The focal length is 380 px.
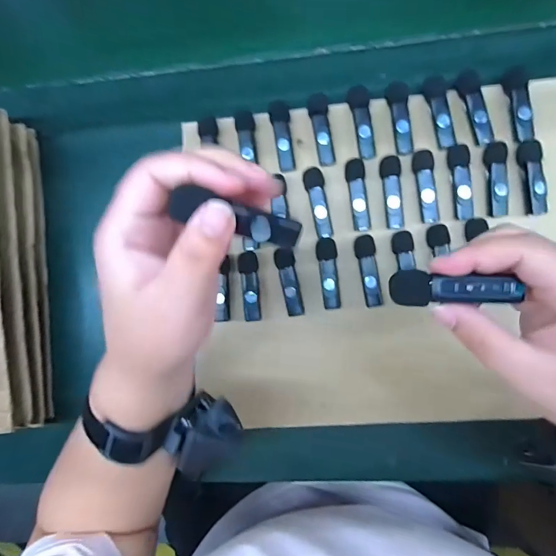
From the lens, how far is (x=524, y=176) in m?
0.32

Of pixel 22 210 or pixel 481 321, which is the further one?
pixel 22 210

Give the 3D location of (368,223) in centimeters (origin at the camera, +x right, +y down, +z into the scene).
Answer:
(8.3, -4.9, 34.0)

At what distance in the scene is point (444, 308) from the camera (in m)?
0.19

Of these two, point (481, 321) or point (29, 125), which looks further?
point (29, 125)

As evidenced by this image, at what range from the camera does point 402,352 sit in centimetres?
36.8

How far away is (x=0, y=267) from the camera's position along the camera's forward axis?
34.4cm

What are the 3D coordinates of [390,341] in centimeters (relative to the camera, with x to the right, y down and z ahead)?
(11.3, 6.3, 37.2)

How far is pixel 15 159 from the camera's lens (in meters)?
0.36

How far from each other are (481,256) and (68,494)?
322 mm

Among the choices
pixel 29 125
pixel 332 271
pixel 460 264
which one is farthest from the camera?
pixel 29 125

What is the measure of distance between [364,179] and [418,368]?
0.619ft

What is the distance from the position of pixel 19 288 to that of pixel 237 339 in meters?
0.21

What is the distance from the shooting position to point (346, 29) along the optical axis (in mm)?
918

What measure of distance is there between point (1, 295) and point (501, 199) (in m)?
0.45

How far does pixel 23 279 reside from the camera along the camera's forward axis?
1.204 feet

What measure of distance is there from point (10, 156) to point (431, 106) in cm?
38.8

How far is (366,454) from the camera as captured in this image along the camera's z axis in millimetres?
354

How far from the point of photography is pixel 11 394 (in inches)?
13.55

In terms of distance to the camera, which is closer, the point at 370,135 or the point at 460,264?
the point at 460,264

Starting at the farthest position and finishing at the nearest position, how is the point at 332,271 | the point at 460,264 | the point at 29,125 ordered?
the point at 29,125
the point at 332,271
the point at 460,264

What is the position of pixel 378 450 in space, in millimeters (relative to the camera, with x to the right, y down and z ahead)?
(96, 164, 354)

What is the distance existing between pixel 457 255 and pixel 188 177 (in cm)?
13.4
